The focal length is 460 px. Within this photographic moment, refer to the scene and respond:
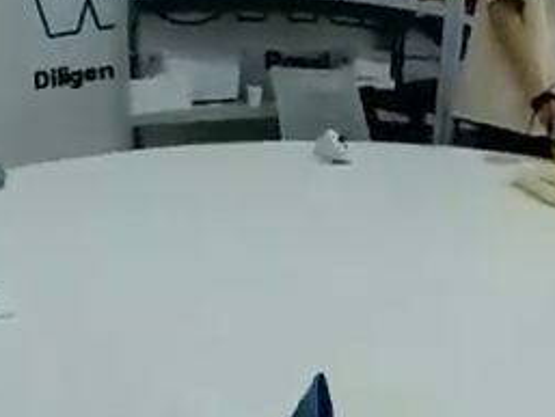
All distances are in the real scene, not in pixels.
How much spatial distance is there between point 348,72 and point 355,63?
293mm

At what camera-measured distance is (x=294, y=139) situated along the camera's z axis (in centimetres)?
170.4

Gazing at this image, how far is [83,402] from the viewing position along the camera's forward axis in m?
0.231

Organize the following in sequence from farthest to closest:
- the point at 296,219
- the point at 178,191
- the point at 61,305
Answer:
1. the point at 178,191
2. the point at 296,219
3. the point at 61,305

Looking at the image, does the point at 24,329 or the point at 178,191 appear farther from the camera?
the point at 178,191

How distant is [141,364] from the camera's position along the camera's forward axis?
26.8 cm

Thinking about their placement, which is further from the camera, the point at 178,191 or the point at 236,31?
the point at 236,31

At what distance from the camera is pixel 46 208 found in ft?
1.883

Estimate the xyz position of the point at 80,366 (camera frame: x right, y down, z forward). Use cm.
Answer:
(-12.8, 9.6, 26.3)

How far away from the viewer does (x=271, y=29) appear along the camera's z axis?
97.07 inches

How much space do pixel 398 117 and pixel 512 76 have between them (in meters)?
1.010

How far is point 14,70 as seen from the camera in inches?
85.95

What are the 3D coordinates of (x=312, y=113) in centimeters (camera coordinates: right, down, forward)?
(13.2, -37.9, 178.1)

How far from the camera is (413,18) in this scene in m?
2.564

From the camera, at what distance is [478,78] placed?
119.5cm

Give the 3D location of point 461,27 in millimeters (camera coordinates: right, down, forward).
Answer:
(873, -943, 2020)

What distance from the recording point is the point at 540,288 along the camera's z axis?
0.376 m

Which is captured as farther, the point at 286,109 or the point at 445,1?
the point at 445,1

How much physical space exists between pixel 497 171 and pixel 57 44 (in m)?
2.305

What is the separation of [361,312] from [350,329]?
26mm

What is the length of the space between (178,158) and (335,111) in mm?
1143

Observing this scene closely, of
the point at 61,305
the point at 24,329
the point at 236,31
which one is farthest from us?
the point at 236,31

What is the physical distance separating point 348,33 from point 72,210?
7.719 ft
